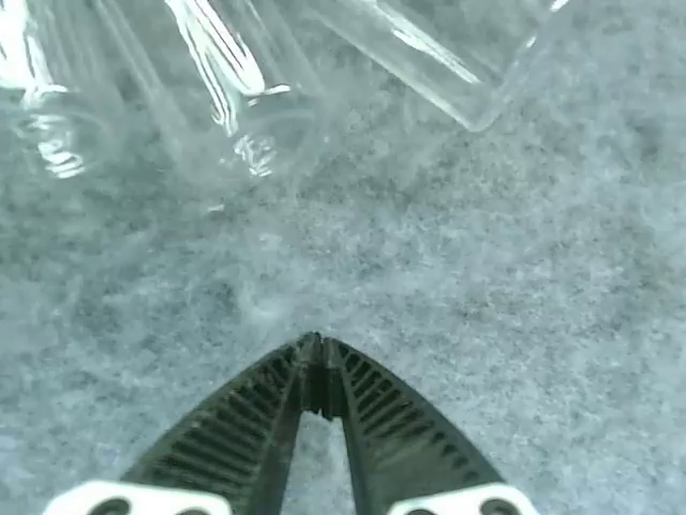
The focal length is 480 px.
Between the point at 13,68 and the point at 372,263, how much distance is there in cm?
12.4

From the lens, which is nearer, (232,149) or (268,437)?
(268,437)

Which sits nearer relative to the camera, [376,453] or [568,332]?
[376,453]

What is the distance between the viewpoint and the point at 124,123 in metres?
0.145

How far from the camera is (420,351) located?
0.137 m

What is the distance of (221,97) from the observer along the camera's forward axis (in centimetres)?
14.6

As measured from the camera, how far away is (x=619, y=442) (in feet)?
0.443

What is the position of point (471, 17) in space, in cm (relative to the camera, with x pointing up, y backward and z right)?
(7.5, -15.1, 3.6)

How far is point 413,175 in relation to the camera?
14.4 centimetres

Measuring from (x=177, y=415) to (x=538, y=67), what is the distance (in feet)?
0.482

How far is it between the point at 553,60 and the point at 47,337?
169 millimetres

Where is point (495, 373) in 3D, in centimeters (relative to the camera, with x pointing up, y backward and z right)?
(-3.3, -13.7, 4.0)

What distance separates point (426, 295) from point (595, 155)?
0.220ft

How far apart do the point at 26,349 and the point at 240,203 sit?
7.1 cm

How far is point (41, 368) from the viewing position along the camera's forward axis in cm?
13.3

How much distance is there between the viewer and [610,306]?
14.1 cm

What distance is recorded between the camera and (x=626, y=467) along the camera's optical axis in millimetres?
134

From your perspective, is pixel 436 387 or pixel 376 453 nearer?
pixel 376 453

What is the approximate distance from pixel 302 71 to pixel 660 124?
0.111 meters

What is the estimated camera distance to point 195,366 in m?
0.134

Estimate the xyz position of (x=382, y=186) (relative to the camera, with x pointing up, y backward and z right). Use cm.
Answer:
(2.1, -14.4, 0.8)
